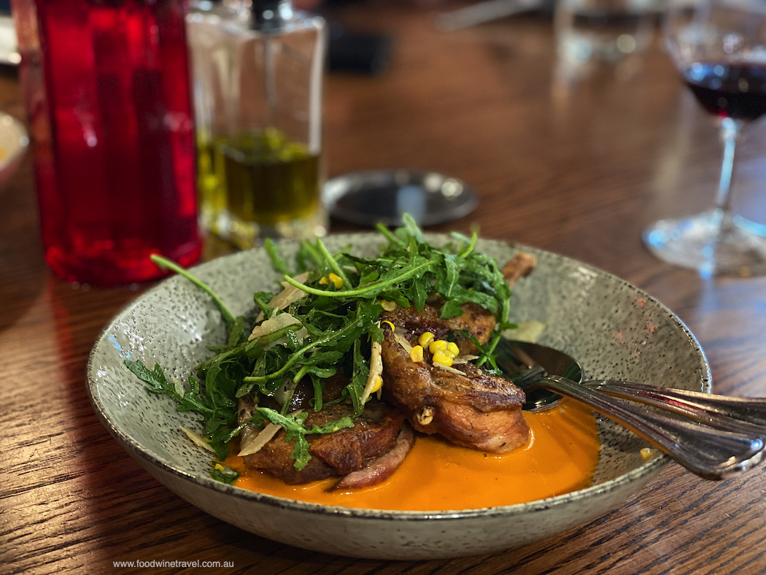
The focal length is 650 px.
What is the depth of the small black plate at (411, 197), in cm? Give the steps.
Edge pixels: (323, 196), (478, 198)
True size ≈ 9.8 cm
Size in pixels = √((478 − 323)² + (198 − 196)²) = 155 px
Depth = focal length × true size / size in pixels = 650 × 9.8 / 155 = 41.1 cm
